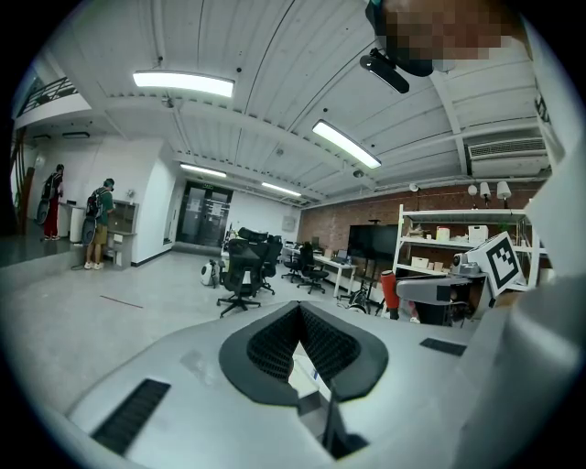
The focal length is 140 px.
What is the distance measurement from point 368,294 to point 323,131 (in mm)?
2855

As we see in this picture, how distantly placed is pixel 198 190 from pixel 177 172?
1.195m

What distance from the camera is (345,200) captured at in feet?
12.222

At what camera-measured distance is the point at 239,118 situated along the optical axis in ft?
5.075

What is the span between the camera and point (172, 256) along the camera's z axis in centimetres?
309.6

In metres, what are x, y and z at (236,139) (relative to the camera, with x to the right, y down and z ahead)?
(-1.109, -1.809, 2.209)

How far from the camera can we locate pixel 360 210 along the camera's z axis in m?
3.335

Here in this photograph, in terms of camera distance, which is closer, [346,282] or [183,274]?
[183,274]

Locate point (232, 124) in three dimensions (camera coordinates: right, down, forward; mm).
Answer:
(-918, -1615, 1595)

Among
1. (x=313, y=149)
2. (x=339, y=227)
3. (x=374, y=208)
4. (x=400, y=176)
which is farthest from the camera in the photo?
(x=339, y=227)

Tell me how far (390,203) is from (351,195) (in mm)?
1189

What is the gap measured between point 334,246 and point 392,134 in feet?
9.789

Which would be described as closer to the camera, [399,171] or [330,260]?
[399,171]

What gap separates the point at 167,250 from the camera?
11.163 ft

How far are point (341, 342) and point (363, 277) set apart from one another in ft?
9.373

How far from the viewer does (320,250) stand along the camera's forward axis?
4.234 meters

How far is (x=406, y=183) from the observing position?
2.340 meters

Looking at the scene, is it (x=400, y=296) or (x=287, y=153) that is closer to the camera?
(x=400, y=296)

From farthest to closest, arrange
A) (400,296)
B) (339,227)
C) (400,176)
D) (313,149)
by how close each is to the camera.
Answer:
(339,227) → (400,176) → (313,149) → (400,296)

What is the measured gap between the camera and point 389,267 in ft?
7.987

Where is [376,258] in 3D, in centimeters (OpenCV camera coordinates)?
(158.1, 46.2, 245.1)

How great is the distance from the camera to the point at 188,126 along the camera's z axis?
1.736 meters

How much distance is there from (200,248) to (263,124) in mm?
4354
